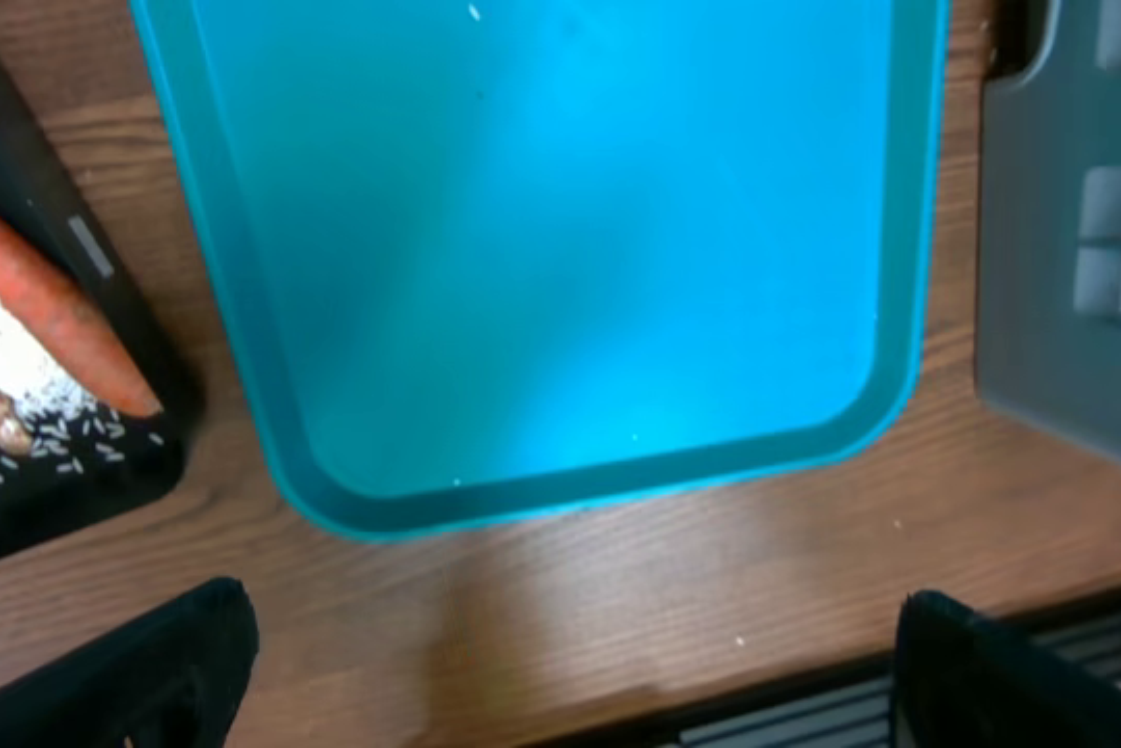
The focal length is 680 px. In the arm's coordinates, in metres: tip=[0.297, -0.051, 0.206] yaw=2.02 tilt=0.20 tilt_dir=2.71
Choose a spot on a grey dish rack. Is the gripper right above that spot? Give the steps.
Grey dish rack: at (1107, 325)
Going straight down, the gripper lands at: (500, 296)
Error right in the picture ~ 0.242 m
Error up in the picture ~ -0.003 m
Picture right, in the arm's axes = (cos(yaw), sin(yaw)) = (cos(2.02), sin(2.02)) = (-0.434, 0.901)
Picture up, in the arm's axes = (-sin(yaw), cos(yaw)) = (-0.901, -0.434)
Move = error right * picture right + error up * picture up = 0.242 * (-0.434, 0.901) + (-0.003) * (-0.901, -0.434) = (-0.102, 0.219) m
New position = tip + move = (0.297, -0.051) + (-0.102, 0.219) = (0.195, 0.168) m
Length of the move = sqrt((-0.102)**2 + 0.219**2) = 0.242 m
Lined up (within 0.02 m)? 0.242 >= 0.02, so no
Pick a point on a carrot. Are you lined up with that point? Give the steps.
Carrot: at (38, 291)
Going straight down, the gripper lands at: (500, 296)
Error right in the picture ~ -0.169 m
Error up in the picture ~ 0.009 m
Picture right, in the arm's axes = (cos(yaw), sin(yaw)) = (cos(2.02), sin(2.02)) = (-0.434, 0.901)
Picture up, in the arm's axes = (-sin(yaw), cos(yaw)) = (-0.901, -0.434)
Move = error right * picture right + error up * picture up = -0.169 * (-0.434, 0.901) + 0.009 * (-0.901, -0.434) = (0.065, -0.156) m
New position = tip + move = (0.297, -0.051) + (0.065, -0.156) = (0.362, -0.207) m
Length of the move = sqrt(0.065**2 + (-0.156)**2) = 0.169 m
Lined up (within 0.02 m)? 0.169 >= 0.02, so no
